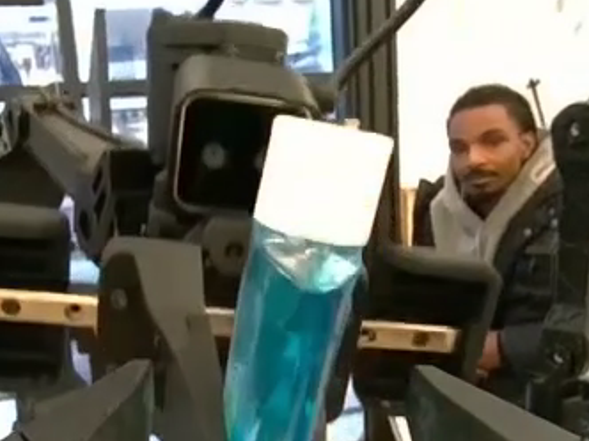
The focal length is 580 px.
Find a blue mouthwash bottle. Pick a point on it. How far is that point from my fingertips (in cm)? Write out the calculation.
Where the fingertips would meet: at (278, 387), depth ≈ 11.0 cm
Blue mouthwash bottle: at (329, 158), depth ≈ 10.0 cm
Forward = object depth - fingertip depth = 10.0 - 11.0 = -1.0 cm
Right of the fingertips ≈ 0.8 cm
Down from the fingertips ≈ -4.2 cm
Straight-line distance = sqrt(forward^2 + right^2 + down^2) = sqrt((-1.0)^2 + 0.8^2 + (-4.2)^2) = 4.4 cm
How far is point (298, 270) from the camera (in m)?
0.102
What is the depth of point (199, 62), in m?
0.202
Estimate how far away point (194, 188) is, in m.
0.204
